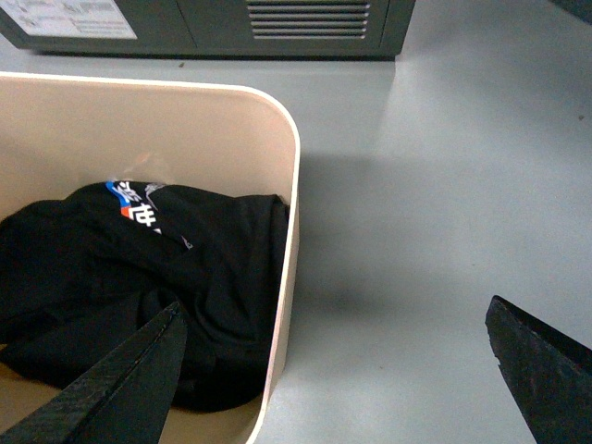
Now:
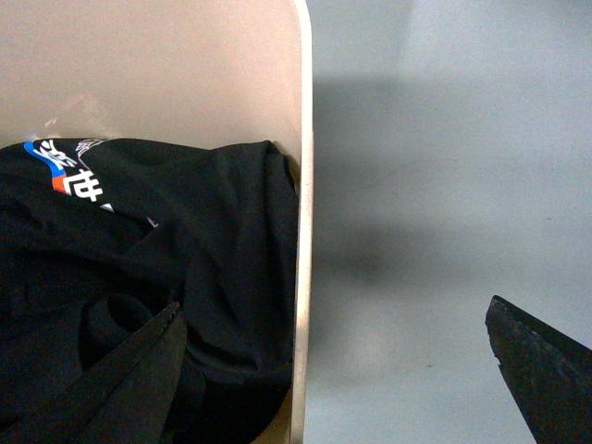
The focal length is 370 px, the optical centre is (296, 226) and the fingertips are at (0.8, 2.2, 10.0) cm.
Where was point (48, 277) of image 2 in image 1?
[116, 274]
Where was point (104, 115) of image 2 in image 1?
[166, 168]
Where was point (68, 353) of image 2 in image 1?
[129, 325]
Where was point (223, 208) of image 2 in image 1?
[241, 236]
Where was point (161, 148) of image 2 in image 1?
[202, 194]
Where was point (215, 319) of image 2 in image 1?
[229, 310]
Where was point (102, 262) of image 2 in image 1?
[148, 269]
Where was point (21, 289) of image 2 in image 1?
[99, 280]
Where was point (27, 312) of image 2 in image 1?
[102, 294]
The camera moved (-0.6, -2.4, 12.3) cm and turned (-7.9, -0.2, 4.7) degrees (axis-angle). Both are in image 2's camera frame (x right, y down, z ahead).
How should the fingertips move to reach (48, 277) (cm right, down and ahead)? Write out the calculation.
Match in image 1: (116, 274)
Lens distortion: small
With the camera's turn undone = (116, 274) rotated by (7.9, 0.2, -4.7) degrees = (122, 237)
Parallax in x = 122 − 48 = 74 px
Pixels from centre = 122 − 296 = -174 px
Depth = (focal length × move right − pixels from centre × move ahead) / parallax = (370 × (-0.6) − (-174) × 12.3) / 74 = (-222 − (-2140.2)) / 74 = 1918.2 / 74 = 25.9 cm
Right of the camera ≈ -17.6 cm
Down from the camera ≈ 3.7 cm
From the fingertips = (right, down, depth) − fingertips = (-17.6, 3.7, 25.9) − (0.8, 2.2, 10.0) = (-18.4, 1.5, 15.9) cm
Between the fingers? no
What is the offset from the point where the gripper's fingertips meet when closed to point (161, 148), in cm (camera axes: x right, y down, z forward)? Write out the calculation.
Match in image 1: (202, 194)
Lens distortion: small
With the camera's turn undone = (202, 194) rotated by (7.9, 0.2, -4.7) degrees = (197, 150)
Parallax in x = 197 − 161 = 36 px
Pixels from centre = 197 − 296 = -99 px
Depth = (focal length × move right − pixels from centre × move ahead) / parallax = (370 × (-0.6) − (-99) × 12.3) / 36 = (-222 − (-1217.7)) / 36 = 995.7 / 36 = 27.7 cm
Right of the camera = (x − centre x) × depth / focal length = (161 − 296) × 27.7 / 370 = -10.1 cm
Down from the camera = (y − centre y) × depth / focal length = (148 − 226) × 27.7 / 370 = -5.8 cm
From the fingertips = (right, down, depth) − fingertips = (-10.1, -5.8, 27.7) − (0.8, 2.2, 10.0) = (-10.9, -8.0, 17.7) cm
Between the fingers? no
